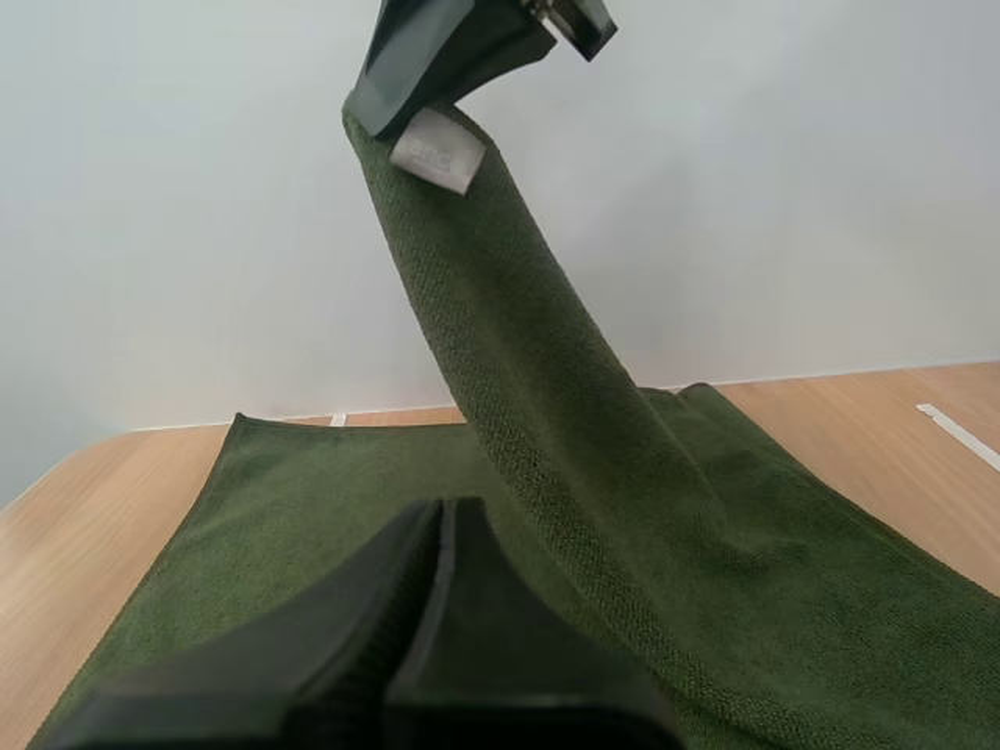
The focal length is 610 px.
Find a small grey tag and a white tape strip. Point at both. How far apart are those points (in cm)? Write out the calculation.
Small grey tag: at (435, 149), depth ≈ 22.9 cm
White tape strip: at (942, 421), depth ≈ 42.1 cm
Difference in the image plane ≈ 35.2 cm
Depth difference = 42.1 - 22.9 = 19.2 cm
Distance = sqrt(difference in the image plane^2 + depth difference^2) = sqrt(35.2^2 + 19.2^2) = 40.1 cm
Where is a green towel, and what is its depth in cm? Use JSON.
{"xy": [792, 625], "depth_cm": 28.0}
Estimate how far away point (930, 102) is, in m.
0.407
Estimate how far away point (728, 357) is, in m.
0.490
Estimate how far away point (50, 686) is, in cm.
28.5
